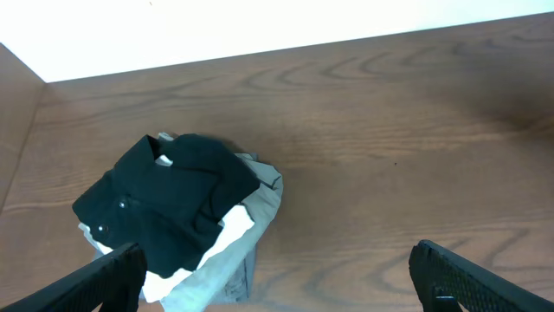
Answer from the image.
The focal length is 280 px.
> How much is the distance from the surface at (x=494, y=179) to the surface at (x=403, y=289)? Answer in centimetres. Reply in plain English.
The surface at (x=494, y=179) and the surface at (x=403, y=289) are 28.5 centimetres apart.
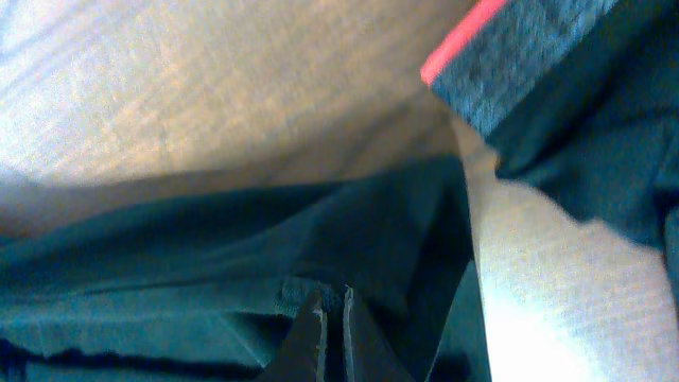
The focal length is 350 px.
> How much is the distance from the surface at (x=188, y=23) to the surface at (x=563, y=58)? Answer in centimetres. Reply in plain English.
The surface at (x=188, y=23) and the surface at (x=563, y=58) are 22.3 centimetres apart.
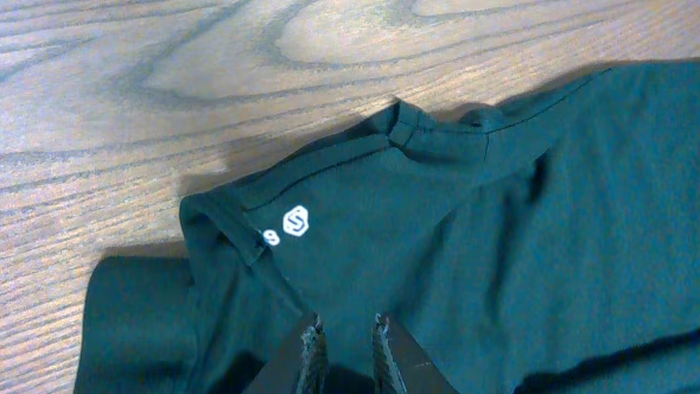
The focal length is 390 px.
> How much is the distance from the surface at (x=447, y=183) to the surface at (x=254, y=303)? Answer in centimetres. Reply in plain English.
The surface at (x=447, y=183) and the surface at (x=254, y=303) are 14.4 centimetres apart.
